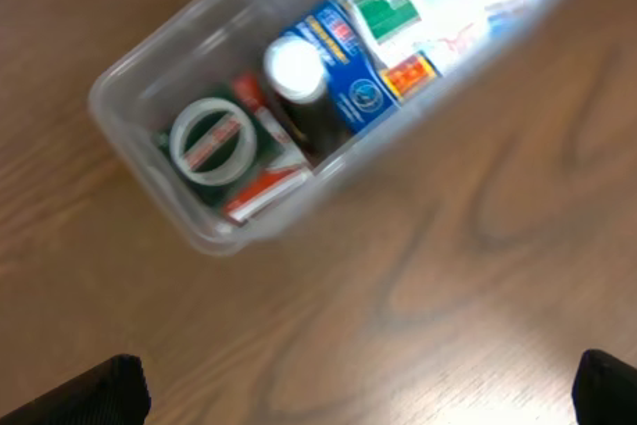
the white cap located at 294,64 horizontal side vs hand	Left
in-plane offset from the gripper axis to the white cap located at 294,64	1.1 in left; 1.5 in up
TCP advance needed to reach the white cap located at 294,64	7.2 in
